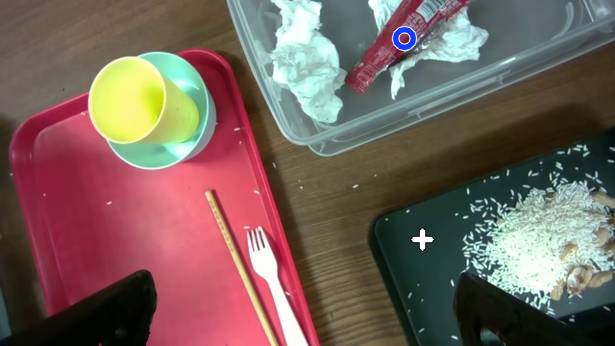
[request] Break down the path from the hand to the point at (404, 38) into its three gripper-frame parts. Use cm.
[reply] The fingertips need to go 9.1 cm to the right, 6.4 cm up and 24.5 cm forward.
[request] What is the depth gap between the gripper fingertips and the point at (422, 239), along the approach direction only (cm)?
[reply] That'd be 18.4 cm.
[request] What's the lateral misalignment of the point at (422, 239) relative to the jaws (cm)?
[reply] Looks like 11.7 cm to the right.
